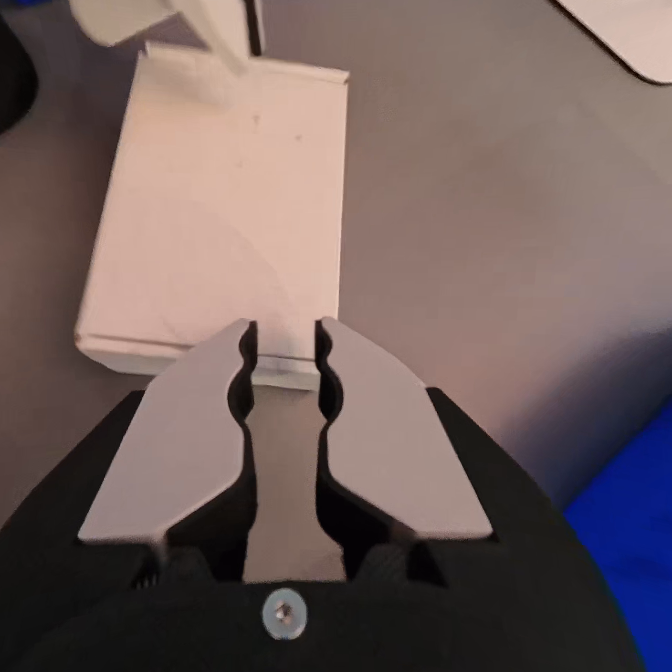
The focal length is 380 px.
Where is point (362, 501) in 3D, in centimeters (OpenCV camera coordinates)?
(0.4, 3.0, 6.9)

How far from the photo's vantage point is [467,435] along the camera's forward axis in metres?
0.086

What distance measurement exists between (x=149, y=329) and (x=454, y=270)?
0.183m

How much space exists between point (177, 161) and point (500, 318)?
0.653 feet

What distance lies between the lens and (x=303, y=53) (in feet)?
0.893

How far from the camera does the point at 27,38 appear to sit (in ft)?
0.754

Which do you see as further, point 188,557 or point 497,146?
point 497,146

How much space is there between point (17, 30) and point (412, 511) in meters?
0.355

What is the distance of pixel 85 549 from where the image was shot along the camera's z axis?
0.184ft

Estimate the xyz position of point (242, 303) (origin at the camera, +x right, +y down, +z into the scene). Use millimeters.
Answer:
(-40, -13, 158)

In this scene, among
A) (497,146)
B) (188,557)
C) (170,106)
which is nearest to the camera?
(188,557)

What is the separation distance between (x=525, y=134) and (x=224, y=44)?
226mm

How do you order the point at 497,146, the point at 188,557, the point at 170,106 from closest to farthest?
the point at 188,557 < the point at 170,106 < the point at 497,146

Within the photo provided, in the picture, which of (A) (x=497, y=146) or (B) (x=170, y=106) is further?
(A) (x=497, y=146)

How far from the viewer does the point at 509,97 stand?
0.984ft

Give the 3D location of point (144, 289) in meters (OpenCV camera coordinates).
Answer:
(-0.079, -0.019, 0.150)

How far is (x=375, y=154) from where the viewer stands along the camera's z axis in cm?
26.1

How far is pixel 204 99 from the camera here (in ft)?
0.596

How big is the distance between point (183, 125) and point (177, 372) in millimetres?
137

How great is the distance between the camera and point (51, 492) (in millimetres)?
64

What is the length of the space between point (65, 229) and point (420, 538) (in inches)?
9.32

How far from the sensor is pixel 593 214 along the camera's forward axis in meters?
0.284

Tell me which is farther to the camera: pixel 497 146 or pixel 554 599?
pixel 497 146
